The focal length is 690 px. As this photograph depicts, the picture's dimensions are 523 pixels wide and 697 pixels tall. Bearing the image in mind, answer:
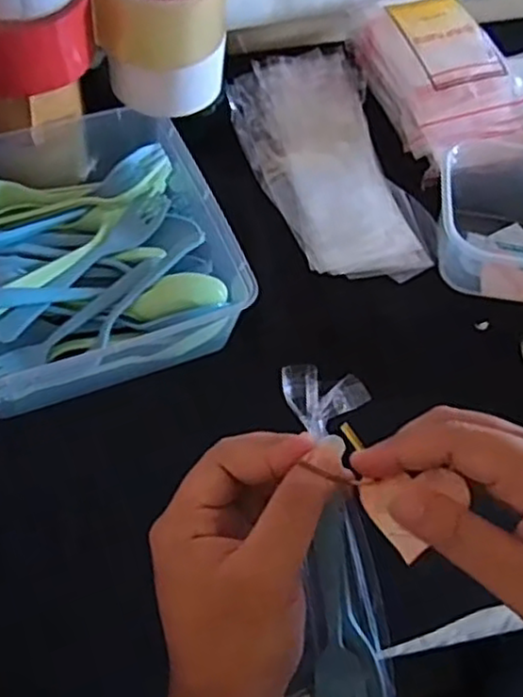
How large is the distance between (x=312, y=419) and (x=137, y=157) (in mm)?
273

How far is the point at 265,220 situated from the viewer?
0.551m

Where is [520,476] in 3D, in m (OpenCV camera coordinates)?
(0.101, 0.050, 0.280)

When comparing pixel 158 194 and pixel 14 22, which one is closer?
pixel 14 22

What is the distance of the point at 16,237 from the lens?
471 mm

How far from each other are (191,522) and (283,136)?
401mm

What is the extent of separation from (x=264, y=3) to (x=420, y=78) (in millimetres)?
158

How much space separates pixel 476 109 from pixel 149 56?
27.4 cm

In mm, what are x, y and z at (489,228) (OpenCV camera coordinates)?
(183, -97, 577)

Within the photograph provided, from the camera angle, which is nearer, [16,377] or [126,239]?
[16,377]

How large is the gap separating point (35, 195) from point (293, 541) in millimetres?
346

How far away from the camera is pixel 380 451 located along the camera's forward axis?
0.993 ft

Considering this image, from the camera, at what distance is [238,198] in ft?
1.816

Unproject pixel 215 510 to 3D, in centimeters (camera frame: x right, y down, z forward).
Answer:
(-2.1, 7.1, 30.1)

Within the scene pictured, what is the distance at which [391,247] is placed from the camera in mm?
558

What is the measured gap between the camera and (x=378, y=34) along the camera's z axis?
0.619 meters

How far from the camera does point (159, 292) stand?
1.519 feet

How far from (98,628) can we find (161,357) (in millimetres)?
196

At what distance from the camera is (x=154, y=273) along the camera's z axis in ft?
1.547

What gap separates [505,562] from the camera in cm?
27.6

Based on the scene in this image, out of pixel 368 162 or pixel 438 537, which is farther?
pixel 368 162

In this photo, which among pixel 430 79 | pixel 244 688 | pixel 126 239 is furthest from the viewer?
pixel 430 79

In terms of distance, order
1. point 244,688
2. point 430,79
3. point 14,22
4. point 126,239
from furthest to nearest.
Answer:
point 430,79, point 126,239, point 14,22, point 244,688
